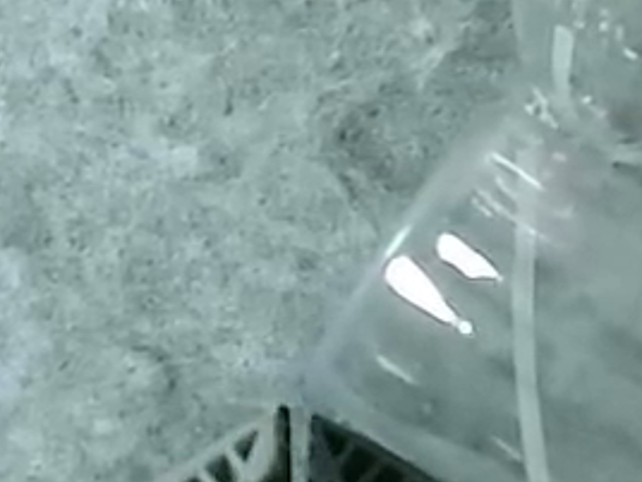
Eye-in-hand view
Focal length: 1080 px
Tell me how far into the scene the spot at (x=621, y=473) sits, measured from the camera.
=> 13.7 cm
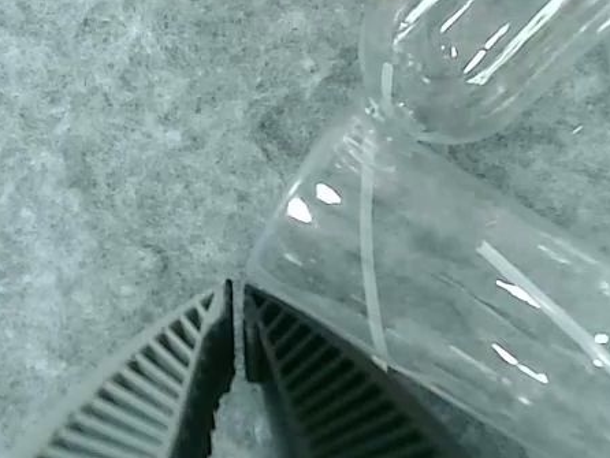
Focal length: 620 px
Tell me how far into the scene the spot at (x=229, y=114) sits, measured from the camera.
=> 16.0 cm
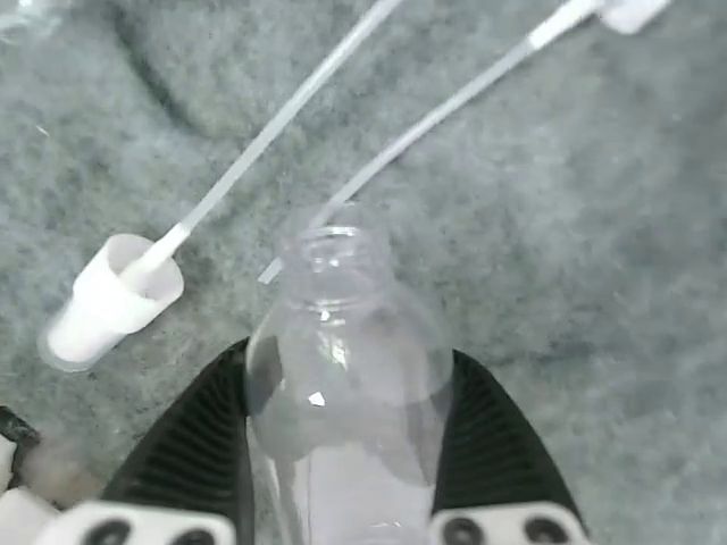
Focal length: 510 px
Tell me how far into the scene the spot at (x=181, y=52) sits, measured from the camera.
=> 13.5 cm
